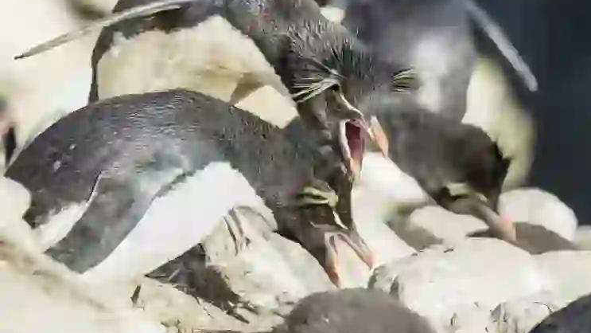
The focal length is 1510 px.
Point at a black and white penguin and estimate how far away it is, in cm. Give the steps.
Pixel: (236, 43)
Endpoints: (20, 56), (414, 78)
Apparent size = √((414 - 20)² + (78 - 56)²) = 395 px
Physical size ≈ 43.0 cm
Distance = focal length × physical size / apparent size = 1510 × 43.0 / 395 = 164.4 cm
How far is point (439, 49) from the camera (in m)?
1.964
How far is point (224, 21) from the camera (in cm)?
165.2
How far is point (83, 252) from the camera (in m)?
1.298
